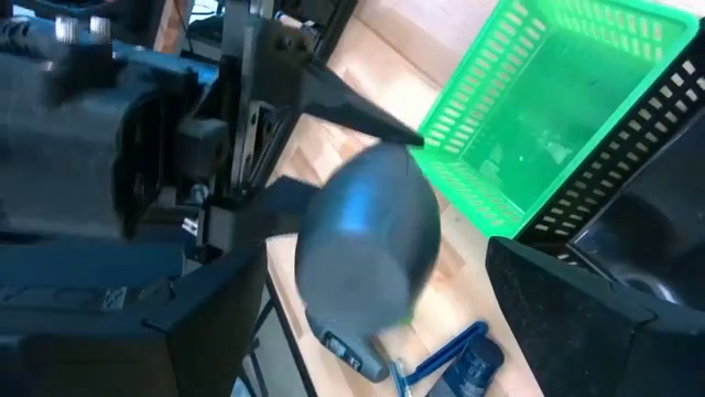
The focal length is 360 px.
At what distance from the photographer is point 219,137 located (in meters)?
0.148

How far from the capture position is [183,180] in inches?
6.08

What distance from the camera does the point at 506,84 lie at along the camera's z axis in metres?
0.289

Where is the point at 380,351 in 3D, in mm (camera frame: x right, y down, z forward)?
(31, 161, 374)

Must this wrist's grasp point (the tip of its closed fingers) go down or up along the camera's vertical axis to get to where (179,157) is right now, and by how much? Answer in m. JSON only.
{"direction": "up", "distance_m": 0.035}

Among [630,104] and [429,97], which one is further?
[429,97]

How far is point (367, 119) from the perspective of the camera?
150mm

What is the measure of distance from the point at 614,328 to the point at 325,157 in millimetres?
430

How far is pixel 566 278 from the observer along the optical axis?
0.250 ft

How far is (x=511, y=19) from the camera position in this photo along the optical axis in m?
0.255

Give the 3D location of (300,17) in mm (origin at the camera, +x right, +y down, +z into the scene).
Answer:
(-64, -228, 453)

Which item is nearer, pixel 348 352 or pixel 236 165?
pixel 236 165

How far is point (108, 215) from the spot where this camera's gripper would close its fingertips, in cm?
8.9

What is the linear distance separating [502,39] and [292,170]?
0.349m

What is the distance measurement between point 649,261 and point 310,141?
397mm

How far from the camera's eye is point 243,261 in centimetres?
8.9

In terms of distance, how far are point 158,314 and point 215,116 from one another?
113 millimetres

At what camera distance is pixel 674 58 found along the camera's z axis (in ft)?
0.566

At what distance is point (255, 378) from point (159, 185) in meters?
2.569

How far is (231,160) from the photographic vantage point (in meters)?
0.168

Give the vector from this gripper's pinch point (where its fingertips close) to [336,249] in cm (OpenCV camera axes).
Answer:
(-1.5, -0.3, -0.1)

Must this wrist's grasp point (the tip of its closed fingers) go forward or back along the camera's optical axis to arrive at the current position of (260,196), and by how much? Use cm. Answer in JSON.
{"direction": "forward", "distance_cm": 7.1}

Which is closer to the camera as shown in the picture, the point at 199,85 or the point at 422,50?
the point at 199,85

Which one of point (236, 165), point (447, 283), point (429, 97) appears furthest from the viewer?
point (429, 97)

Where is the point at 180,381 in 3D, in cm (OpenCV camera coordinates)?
(-3.0, 3.2, 6.2)

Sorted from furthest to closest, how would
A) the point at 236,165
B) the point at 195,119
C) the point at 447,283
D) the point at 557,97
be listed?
the point at 447,283 > the point at 557,97 > the point at 236,165 > the point at 195,119

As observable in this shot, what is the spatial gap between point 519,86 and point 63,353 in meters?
0.315
